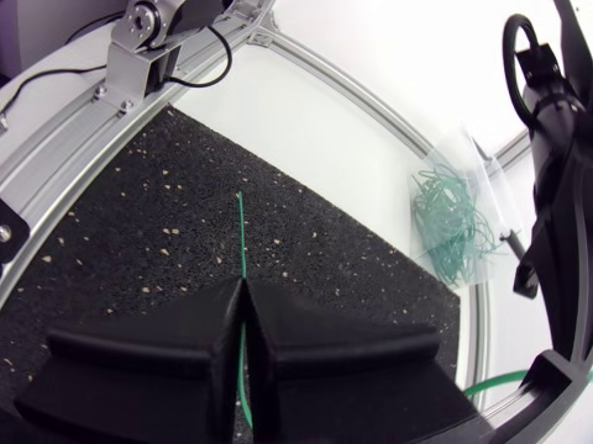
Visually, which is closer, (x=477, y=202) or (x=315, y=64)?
(x=477, y=202)

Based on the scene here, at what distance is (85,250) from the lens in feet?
0.603

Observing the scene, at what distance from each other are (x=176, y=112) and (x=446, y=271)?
501mm

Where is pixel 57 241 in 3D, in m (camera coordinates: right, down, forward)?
(-0.196, 0.019, 0.171)

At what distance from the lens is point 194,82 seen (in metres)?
0.348

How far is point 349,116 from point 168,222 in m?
0.448

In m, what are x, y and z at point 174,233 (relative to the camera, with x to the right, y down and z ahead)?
(-0.110, 0.011, 0.238)

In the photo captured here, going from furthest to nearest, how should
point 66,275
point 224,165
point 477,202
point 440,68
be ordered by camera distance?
point 440,68, point 477,202, point 224,165, point 66,275

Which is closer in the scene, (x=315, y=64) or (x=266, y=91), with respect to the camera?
(x=266, y=91)

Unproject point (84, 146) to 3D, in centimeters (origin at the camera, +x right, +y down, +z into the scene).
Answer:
(-19.3, -7.0, 19.8)

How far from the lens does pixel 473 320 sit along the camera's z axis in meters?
0.487

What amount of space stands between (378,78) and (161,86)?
50.8cm

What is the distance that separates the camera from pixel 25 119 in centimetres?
19.2

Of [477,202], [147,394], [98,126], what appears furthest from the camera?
[477,202]

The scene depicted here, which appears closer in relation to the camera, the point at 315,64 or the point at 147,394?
the point at 147,394

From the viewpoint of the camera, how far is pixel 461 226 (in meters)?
0.362

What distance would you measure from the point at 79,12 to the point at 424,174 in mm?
1644

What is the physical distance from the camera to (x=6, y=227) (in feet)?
0.406

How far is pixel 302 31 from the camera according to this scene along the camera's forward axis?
53.3 centimetres

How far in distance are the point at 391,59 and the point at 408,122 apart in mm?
167

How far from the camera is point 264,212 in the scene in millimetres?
305

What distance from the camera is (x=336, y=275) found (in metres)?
0.321

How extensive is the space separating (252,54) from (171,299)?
1.598 feet
